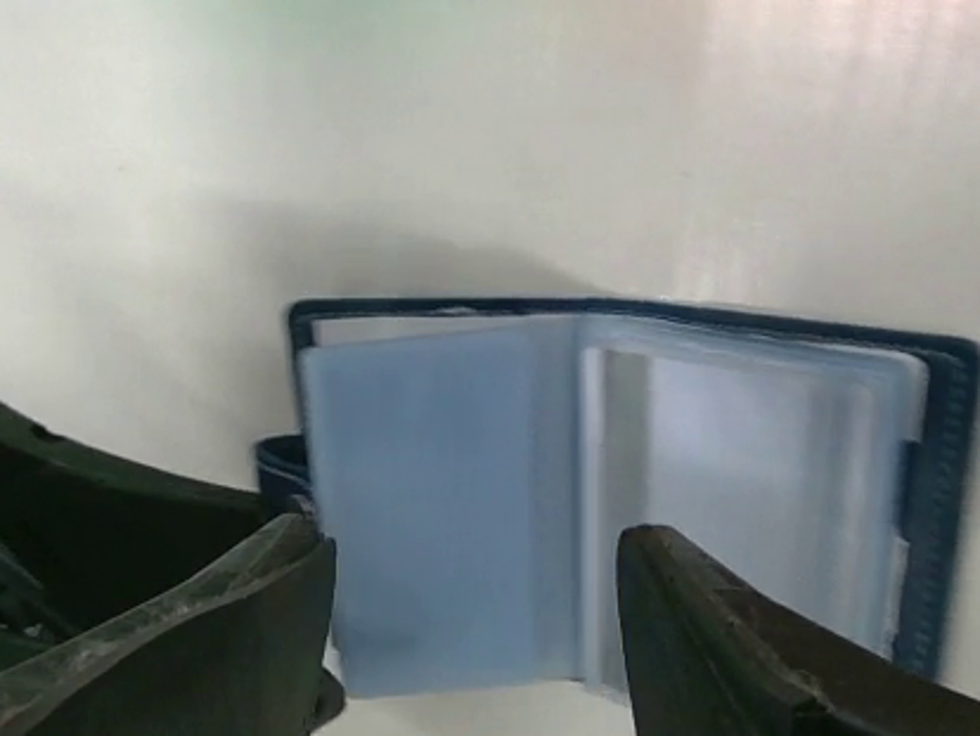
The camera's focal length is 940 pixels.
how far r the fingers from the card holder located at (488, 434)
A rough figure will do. 7 cm
